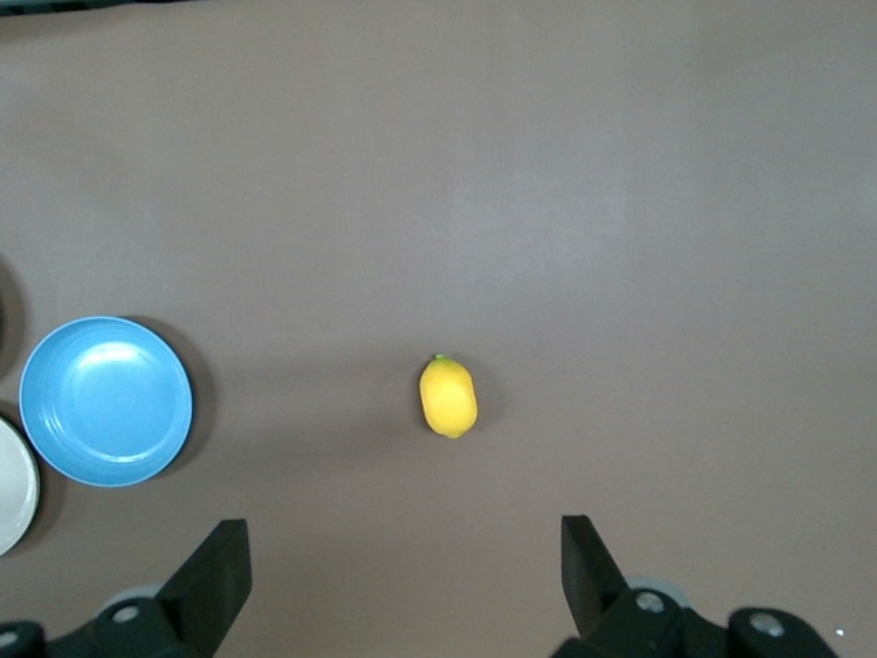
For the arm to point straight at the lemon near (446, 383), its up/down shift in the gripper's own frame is 1.6 in down.
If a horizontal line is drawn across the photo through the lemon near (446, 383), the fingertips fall below it.
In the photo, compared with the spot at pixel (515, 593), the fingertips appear higher.
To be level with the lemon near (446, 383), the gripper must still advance 15.3 in.
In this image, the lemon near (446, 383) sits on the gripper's right.
